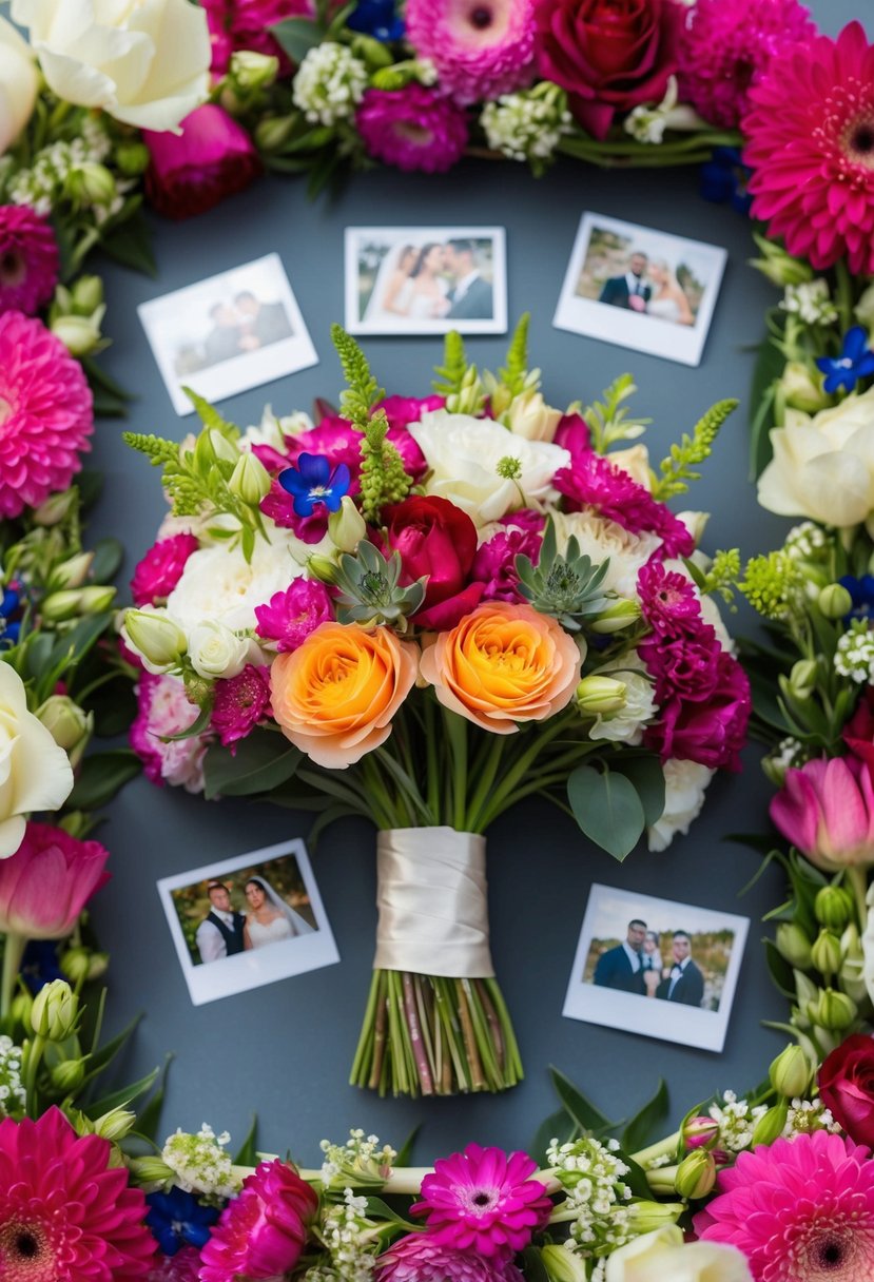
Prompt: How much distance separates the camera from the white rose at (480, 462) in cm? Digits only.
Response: 102.5

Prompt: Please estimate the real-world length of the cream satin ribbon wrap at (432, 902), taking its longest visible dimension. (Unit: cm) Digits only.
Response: 8.0

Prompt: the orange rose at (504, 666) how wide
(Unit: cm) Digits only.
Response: 7.9

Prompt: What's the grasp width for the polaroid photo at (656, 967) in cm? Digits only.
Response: 9.1

